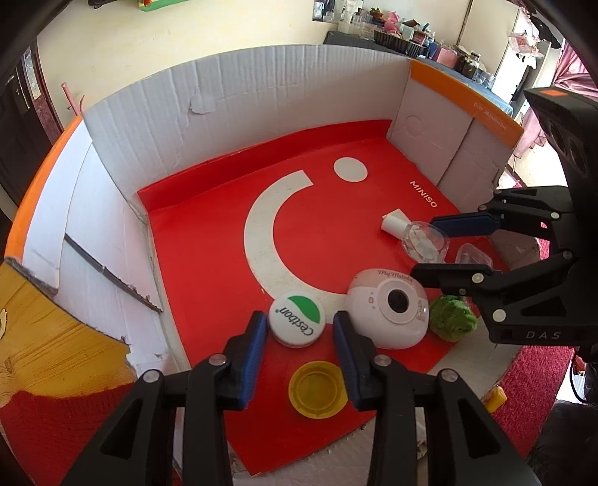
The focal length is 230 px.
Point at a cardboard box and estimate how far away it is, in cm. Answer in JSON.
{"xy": [231, 101], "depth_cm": 12.7}
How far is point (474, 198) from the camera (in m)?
0.16
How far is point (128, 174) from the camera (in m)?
0.12
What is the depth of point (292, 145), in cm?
18.1
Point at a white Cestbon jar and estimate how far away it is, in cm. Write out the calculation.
Position in the image: (297, 319)
Edges: (292, 291), (302, 347)
Span in the image = √((302 - 292)² + (347 - 291)²) = 57 px
Physical span ≈ 3.1 cm
Depth = focal length × physical span / span in the image = 230 × 3.1 / 57 = 12.5 cm
